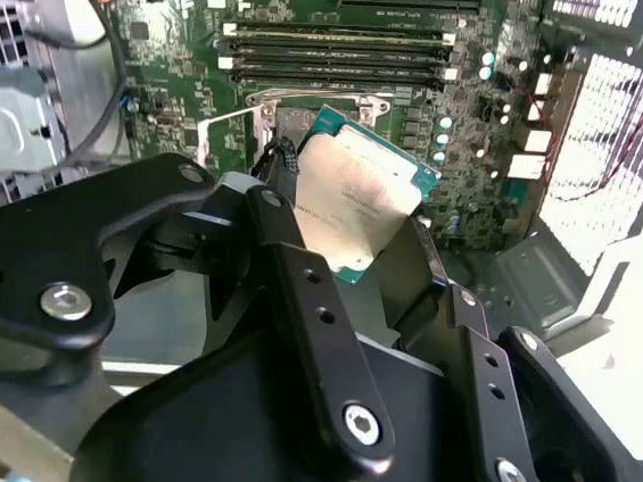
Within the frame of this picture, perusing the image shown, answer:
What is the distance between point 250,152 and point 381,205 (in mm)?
209

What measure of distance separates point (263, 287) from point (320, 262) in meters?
0.013

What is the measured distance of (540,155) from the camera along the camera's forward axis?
312 mm

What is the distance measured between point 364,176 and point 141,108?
0.240 meters

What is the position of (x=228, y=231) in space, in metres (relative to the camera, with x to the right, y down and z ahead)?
(-0.022, -0.002, 0.108)

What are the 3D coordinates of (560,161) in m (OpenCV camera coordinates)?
(0.159, -0.053, 0.300)

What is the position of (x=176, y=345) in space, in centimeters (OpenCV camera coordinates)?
(-8.7, 6.3, 27.0)

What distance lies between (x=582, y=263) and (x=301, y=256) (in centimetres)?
23.9

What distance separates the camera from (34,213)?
0.075 meters

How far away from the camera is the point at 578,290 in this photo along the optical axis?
260 mm

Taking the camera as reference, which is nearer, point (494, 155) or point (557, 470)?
point (557, 470)

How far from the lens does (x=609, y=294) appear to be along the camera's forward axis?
9.51 inches

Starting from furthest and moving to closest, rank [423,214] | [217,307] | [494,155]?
[423,214]
[494,155]
[217,307]

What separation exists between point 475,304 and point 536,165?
0.230m

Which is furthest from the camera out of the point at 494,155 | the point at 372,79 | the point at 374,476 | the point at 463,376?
the point at 494,155

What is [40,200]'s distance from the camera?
78 mm

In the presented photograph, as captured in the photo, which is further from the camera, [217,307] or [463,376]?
[217,307]

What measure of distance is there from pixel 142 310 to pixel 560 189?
28.9 centimetres

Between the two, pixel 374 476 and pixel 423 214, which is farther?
pixel 423 214

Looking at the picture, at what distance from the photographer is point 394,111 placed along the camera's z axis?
1.068 ft

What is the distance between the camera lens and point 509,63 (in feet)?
1.001

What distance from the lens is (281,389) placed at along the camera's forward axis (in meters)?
0.072

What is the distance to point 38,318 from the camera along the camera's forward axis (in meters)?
0.060
